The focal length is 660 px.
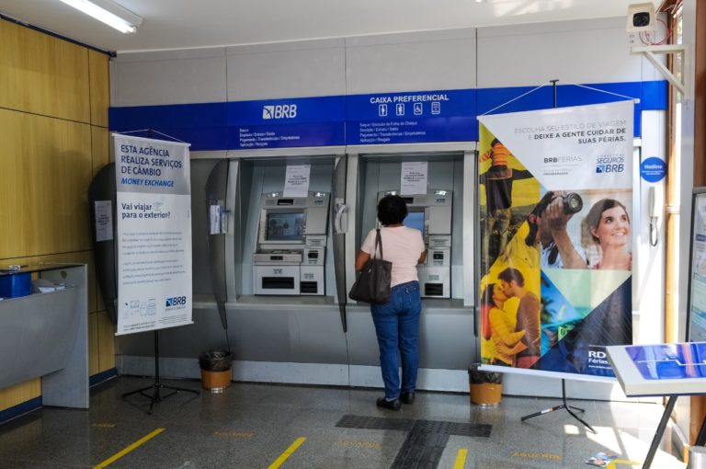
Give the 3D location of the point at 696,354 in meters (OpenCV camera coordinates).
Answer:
(1.13, 0.39, 2.17)

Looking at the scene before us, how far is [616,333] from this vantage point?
400 centimetres

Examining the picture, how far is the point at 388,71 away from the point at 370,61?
176mm

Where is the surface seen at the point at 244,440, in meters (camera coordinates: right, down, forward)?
(-0.71, 1.35, 4.30)

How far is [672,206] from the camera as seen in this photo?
469 cm

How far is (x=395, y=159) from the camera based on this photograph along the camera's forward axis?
18.2 ft

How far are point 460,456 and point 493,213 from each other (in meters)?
1.55

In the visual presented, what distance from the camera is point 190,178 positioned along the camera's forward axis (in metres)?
5.71

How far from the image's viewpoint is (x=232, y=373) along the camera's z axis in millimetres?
5727

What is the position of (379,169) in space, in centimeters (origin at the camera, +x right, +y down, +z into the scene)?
(22, -55, 562)

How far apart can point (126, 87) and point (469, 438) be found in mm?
4170

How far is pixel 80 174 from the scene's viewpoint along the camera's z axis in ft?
18.1

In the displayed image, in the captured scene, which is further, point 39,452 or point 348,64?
point 348,64

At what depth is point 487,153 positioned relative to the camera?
436 cm

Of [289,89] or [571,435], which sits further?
[289,89]

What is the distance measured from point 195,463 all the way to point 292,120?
2.85m

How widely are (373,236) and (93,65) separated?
118 inches

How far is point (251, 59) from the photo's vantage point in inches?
221

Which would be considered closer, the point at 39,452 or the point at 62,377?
the point at 39,452

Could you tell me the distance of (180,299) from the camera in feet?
16.8

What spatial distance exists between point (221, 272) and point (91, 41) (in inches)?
88.4
